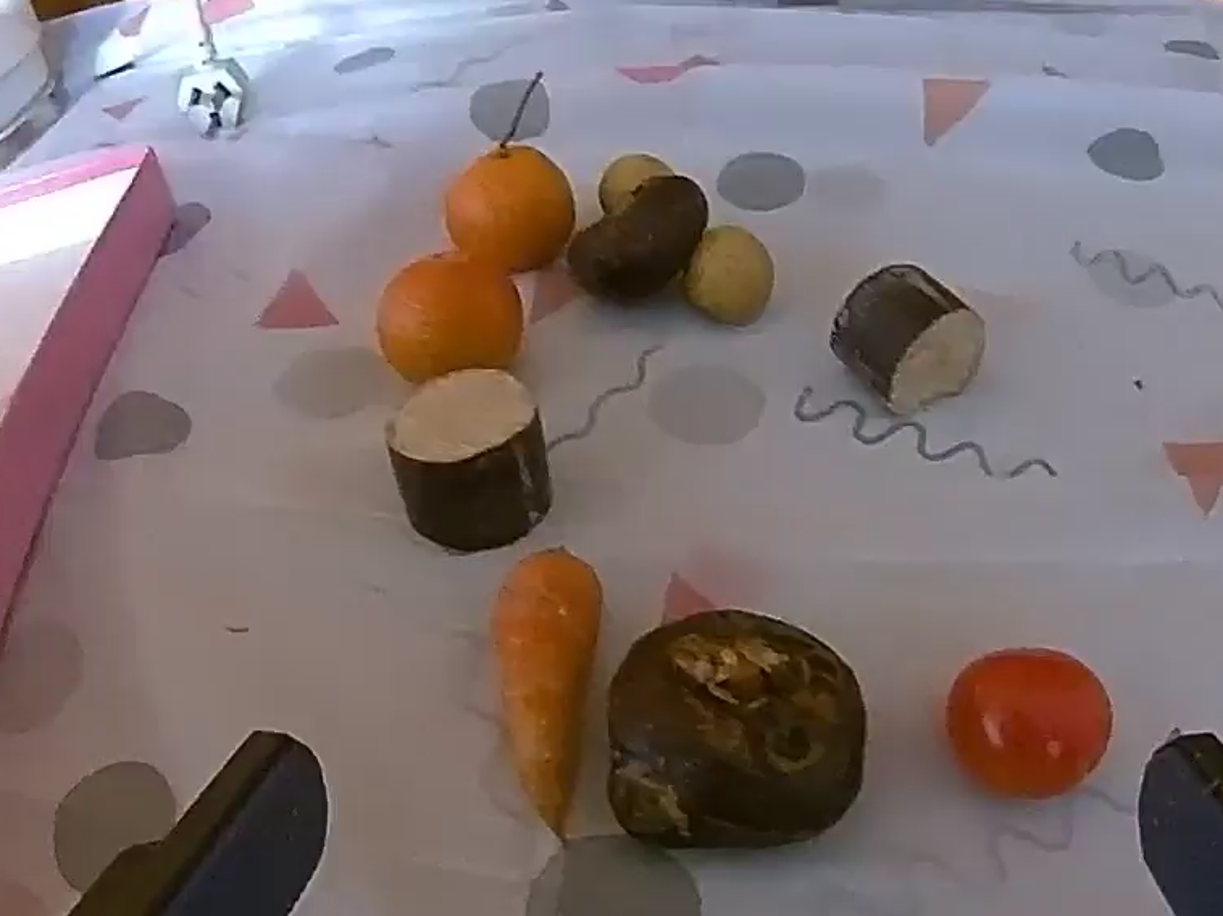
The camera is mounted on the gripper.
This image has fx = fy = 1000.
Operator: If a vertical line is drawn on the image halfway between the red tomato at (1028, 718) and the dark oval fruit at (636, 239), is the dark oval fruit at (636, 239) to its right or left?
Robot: left
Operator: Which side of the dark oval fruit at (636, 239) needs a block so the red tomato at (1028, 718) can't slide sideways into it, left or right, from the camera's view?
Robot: right
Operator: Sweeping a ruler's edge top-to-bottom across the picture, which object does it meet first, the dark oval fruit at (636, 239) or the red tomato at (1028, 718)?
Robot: the dark oval fruit
